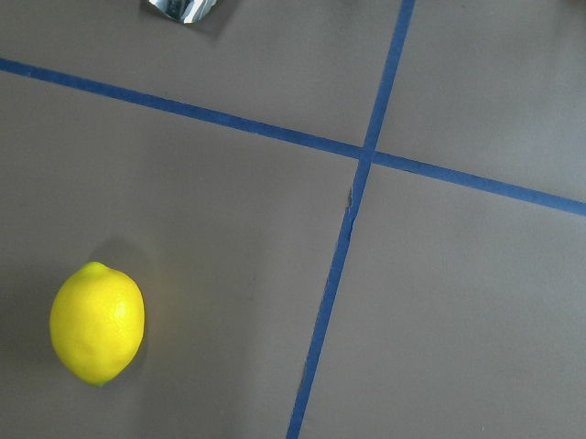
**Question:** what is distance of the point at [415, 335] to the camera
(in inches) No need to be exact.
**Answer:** roughly 14 inches

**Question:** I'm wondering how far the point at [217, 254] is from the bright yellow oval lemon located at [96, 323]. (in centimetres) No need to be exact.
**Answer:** roughly 10 centimetres

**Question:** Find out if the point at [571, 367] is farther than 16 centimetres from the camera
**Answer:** yes

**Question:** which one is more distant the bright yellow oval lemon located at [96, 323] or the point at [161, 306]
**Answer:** the point at [161, 306]

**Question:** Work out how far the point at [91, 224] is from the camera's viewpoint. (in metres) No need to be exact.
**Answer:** roughly 0.35 metres

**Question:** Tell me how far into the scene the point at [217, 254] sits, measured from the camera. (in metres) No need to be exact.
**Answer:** roughly 0.35 metres

